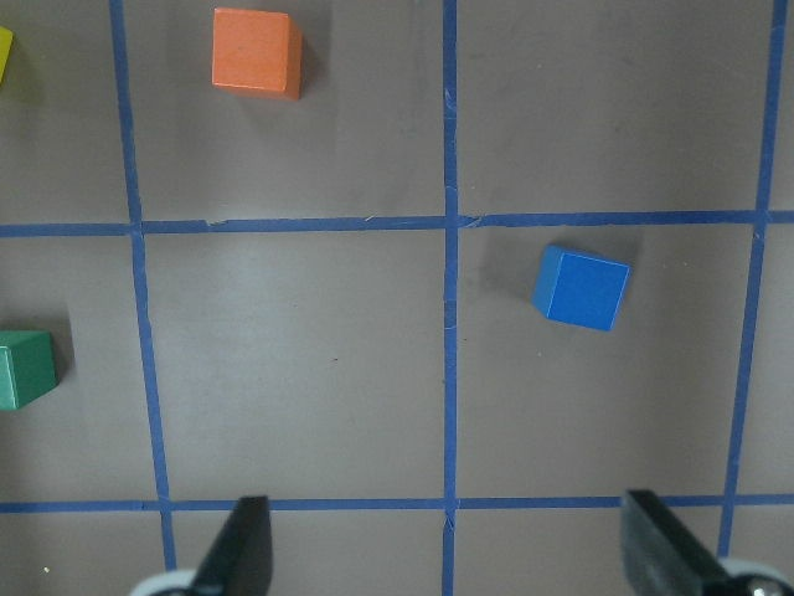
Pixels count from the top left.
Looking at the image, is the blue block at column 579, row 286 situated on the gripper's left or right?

right

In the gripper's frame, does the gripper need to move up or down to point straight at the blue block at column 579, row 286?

Up.

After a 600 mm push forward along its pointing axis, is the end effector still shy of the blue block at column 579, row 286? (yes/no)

No.

